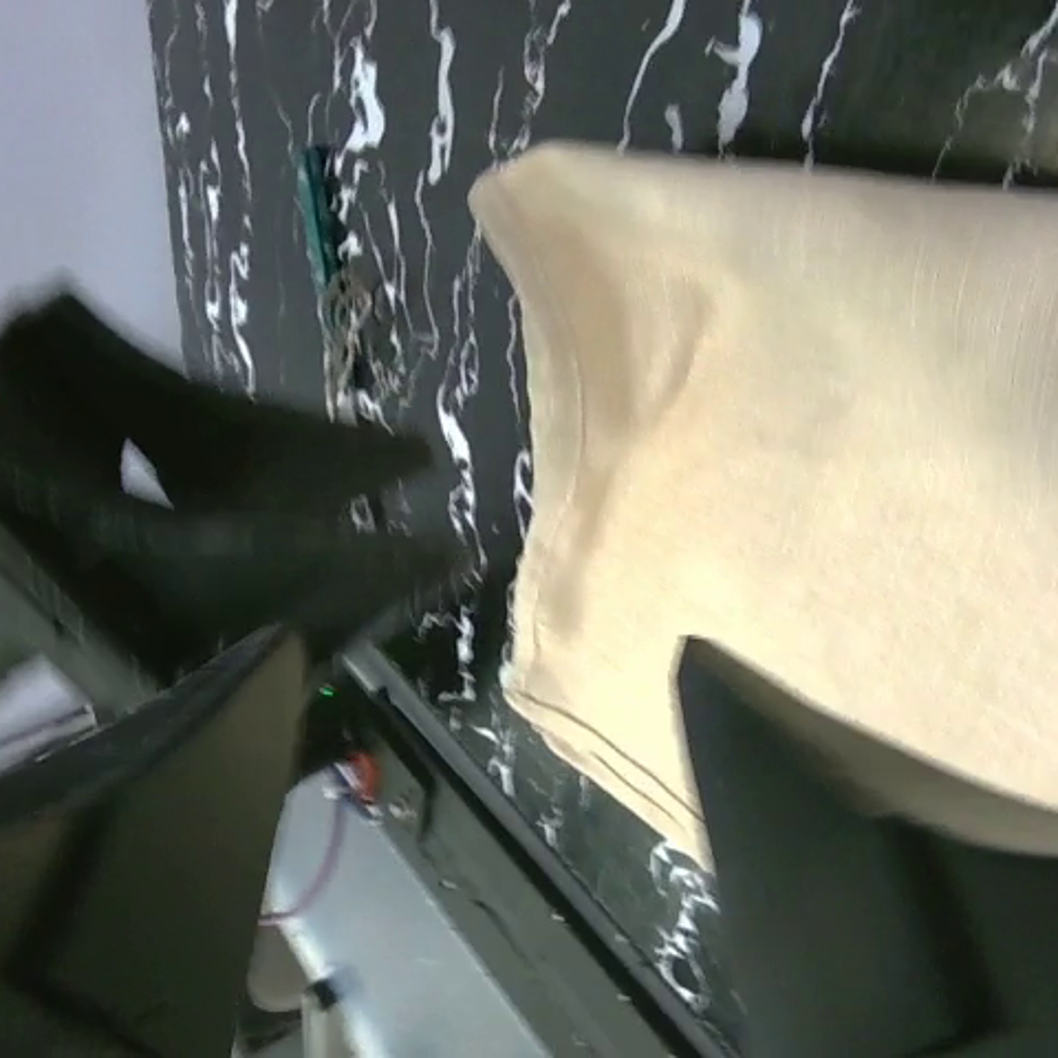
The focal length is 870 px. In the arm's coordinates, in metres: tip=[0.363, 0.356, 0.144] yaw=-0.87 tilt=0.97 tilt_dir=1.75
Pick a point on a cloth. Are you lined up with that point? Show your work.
Cloth: at (862, 419)
Going straight down, the gripper lands at: (884, 474)
Gap right in the image ≈ -0.009 m
Gap up in the image ≈ 0.013 m
Image right, in the arm's axes = (cos(yaw), sin(yaw)) = (cos(-0.87), sin(-0.87)) = (0.645, -0.764)
Image up, in the arm's axes = (-sin(yaw), cos(yaw)) = (0.764, 0.645)
Move = gap right · image right + gap up · image up = -0.009 · (0.645, -0.764) + 0.013 · (0.764, 0.645) = (0.004, 0.015) m
Target = tip + move = (0.363, 0.356) + (0.004, 0.015) = (0.367, 0.371) m
Distance to move = √(0.004² + 0.015²) = 0.016 m
Lined up (within 0.02 m)? 0.016 < 0.02, so yes
